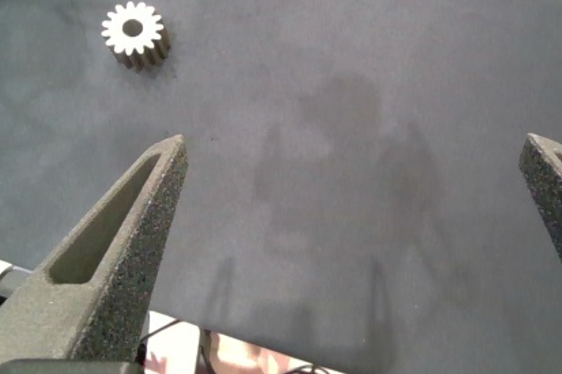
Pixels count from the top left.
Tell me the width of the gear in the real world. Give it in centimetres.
About 4.1 cm
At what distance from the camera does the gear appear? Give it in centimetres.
About 31.9 cm
